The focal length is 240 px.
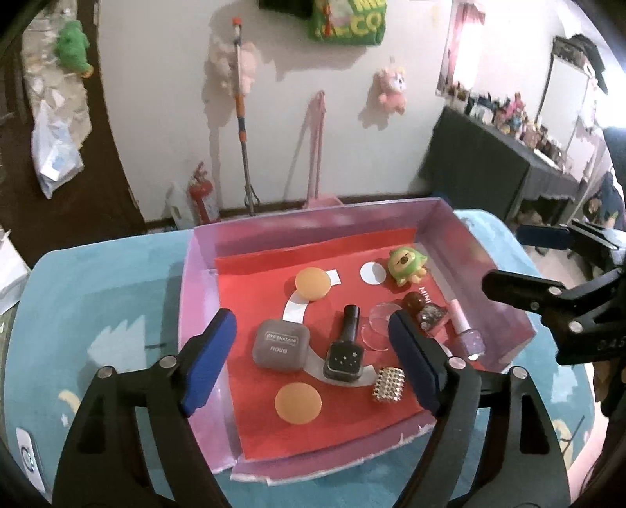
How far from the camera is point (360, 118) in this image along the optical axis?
110.8 cm

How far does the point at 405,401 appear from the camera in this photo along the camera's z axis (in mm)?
179

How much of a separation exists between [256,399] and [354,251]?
19.9cm

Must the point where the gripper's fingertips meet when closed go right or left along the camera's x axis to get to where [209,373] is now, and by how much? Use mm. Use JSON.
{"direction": "left", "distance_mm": 39}

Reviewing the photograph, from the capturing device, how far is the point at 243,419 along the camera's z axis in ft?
0.53

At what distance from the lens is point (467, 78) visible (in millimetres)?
955

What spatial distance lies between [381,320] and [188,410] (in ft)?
0.63

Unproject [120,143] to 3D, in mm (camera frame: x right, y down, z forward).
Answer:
(-961, -537, 847)

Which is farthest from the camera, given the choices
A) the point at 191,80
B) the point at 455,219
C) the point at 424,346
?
the point at 191,80

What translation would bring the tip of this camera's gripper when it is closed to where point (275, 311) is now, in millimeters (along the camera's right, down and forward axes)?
(-36, 29, 109)

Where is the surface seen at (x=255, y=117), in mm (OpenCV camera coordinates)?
(-260, -621, 991)

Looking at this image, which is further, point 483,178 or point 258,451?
point 483,178

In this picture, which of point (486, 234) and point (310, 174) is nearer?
point (486, 234)

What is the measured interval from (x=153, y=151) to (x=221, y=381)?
47.71 inches

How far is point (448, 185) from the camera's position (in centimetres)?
123.6

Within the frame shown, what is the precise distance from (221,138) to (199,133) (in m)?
0.12

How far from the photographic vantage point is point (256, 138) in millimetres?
1077

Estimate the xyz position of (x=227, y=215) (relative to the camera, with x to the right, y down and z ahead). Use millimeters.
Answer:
(-493, -200, 1355)

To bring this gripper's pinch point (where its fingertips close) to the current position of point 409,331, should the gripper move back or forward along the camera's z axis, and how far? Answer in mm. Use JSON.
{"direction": "back", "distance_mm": 39}

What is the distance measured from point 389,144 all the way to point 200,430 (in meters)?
1.46

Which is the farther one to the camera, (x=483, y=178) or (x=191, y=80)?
(x=483, y=178)

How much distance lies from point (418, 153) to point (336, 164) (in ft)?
1.84

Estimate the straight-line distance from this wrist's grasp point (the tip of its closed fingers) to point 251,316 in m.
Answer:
0.12

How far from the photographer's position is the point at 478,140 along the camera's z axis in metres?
0.93

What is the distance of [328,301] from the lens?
253mm

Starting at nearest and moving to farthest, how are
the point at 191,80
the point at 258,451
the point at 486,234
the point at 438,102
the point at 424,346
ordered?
the point at 424,346, the point at 258,451, the point at 486,234, the point at 191,80, the point at 438,102

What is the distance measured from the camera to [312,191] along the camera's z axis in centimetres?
133.8
